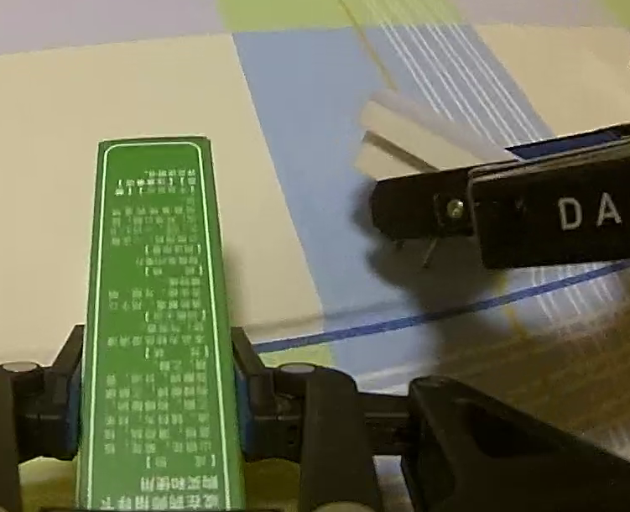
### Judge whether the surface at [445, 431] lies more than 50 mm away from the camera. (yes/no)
yes

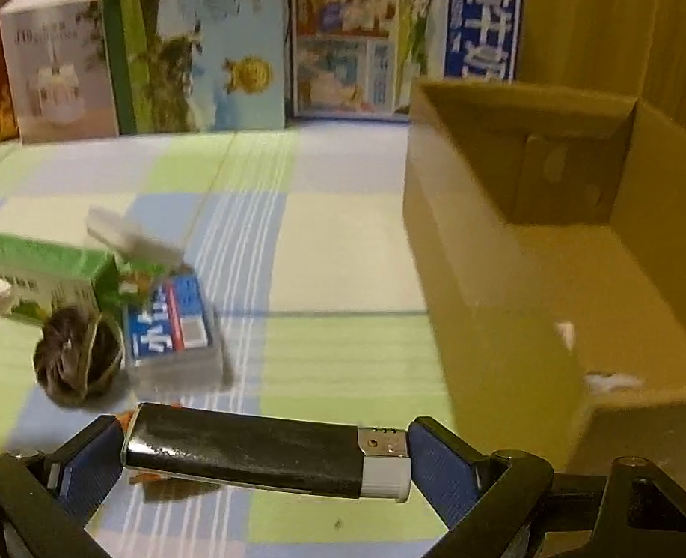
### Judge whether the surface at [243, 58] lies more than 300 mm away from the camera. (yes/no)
yes

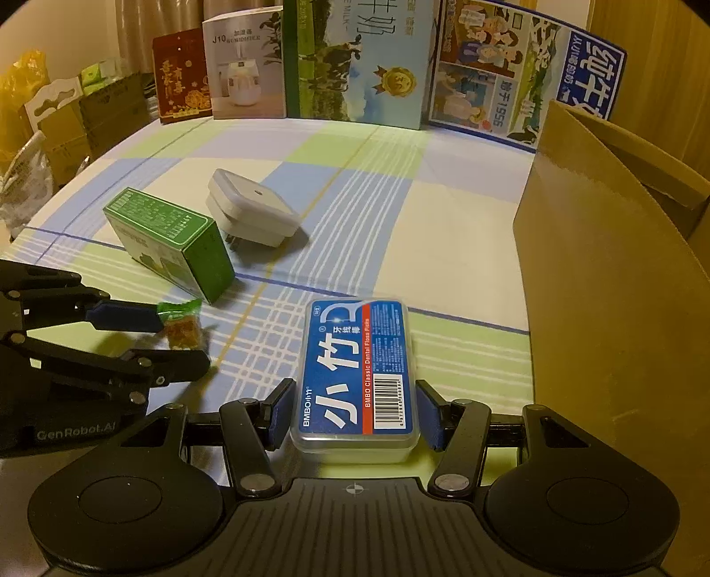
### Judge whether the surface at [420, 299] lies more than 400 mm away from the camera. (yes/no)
no

